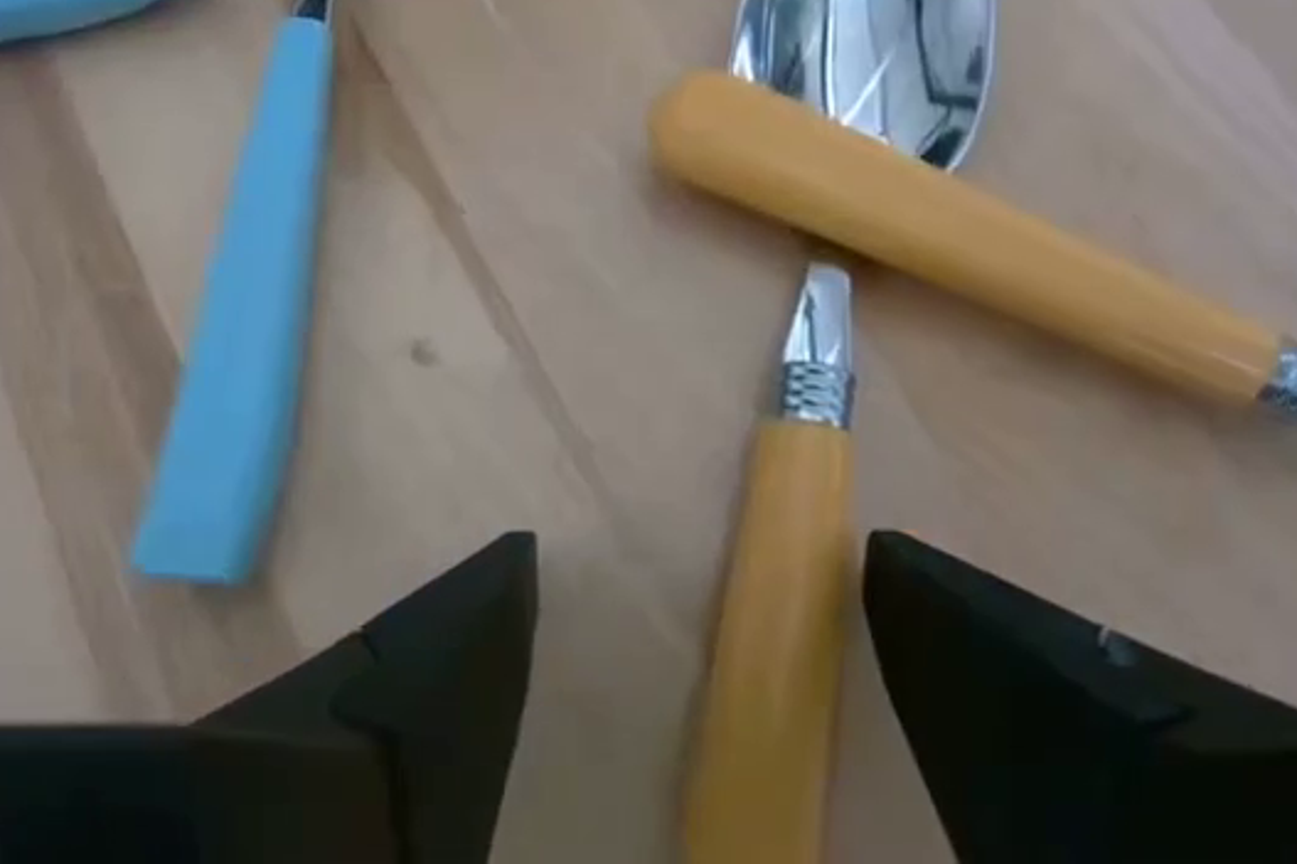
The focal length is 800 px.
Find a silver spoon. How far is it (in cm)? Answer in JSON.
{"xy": [872, 48], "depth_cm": 12.2}
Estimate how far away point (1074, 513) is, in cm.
11.6
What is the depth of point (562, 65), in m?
0.134
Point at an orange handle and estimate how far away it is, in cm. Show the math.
Pixel: (742, 139)
Opposite edges: (658, 107), (1274, 363)
Size in the image = √((1274 − 658)² + (363 − 107)²) = 667 px
Actual size ≈ 9.6 cm
Depth = focal length × actual size / size in the image = 800 × 9.6 / 667 = 11.5 cm
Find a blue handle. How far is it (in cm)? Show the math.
Pixel: (232, 422)
Opposite edges: (205, 290), (307, 317)
Size in the image = √((307 − 205)² + (317 − 290)²) = 106 px
Actual size ≈ 1.4 cm
Depth = focal length × actual size / size in the image = 800 × 1.4 / 106 = 10.6 cm
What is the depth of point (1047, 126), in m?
0.135
